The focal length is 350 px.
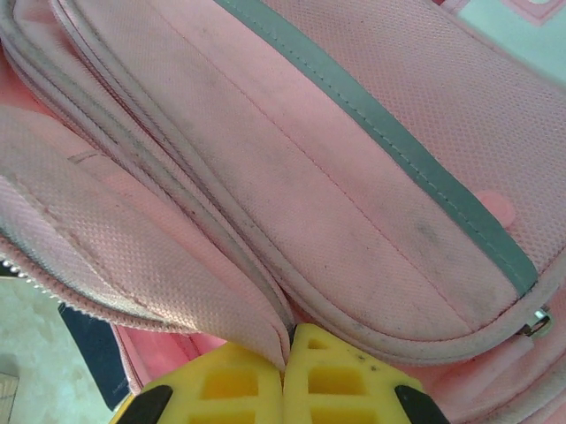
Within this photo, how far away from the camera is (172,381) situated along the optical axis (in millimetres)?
66

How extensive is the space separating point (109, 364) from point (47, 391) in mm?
98

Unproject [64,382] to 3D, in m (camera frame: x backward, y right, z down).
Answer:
(-0.332, -0.212, 0.161)

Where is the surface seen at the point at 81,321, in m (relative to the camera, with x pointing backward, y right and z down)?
(-0.328, -0.192, 0.101)

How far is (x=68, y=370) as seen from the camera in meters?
0.33

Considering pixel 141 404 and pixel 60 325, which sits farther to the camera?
pixel 60 325

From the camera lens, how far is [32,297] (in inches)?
14.77

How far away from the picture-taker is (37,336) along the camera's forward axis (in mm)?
359

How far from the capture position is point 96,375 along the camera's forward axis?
301 millimetres

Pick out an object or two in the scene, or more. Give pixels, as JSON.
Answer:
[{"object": "bag", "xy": [292, 177]}]

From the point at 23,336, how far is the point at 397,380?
43.5cm

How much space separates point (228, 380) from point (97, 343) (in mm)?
299

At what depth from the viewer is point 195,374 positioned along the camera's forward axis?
68mm

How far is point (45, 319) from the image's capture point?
36.0 centimetres

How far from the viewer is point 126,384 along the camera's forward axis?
0.936 ft

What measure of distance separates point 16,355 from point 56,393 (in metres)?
0.07
